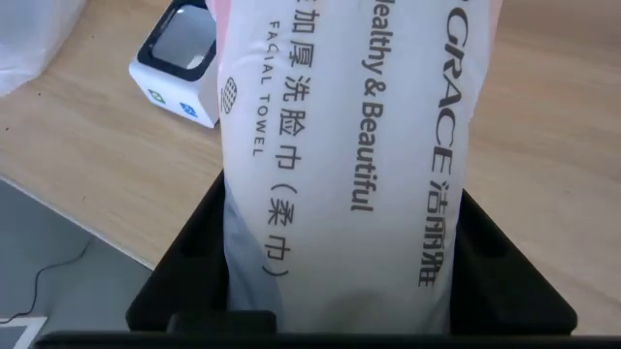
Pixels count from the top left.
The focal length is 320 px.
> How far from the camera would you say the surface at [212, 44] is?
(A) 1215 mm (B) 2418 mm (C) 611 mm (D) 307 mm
(D) 307 mm
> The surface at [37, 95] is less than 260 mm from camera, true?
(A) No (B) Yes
(A) No
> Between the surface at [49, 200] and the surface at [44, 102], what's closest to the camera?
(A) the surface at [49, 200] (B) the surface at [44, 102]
(A) the surface at [49, 200]
